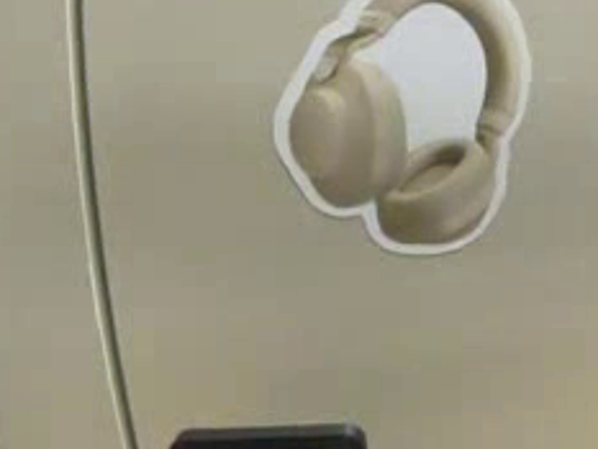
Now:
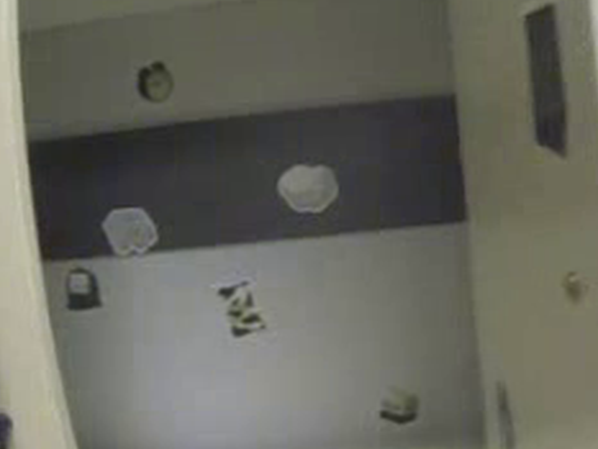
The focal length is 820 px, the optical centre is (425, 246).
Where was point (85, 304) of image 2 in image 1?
hidden
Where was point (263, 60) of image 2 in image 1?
out of view
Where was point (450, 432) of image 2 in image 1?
hidden
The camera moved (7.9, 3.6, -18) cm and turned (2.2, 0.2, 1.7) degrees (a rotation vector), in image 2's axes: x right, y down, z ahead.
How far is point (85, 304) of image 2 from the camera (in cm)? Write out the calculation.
Same point in image 1: hidden, so can't triangulate
Estimated depth ≈ 69.2 cm
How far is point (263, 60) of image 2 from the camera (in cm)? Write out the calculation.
Same point in image 1: out of view, so can't triangulate
Estimated depth ≈ 67.5 cm
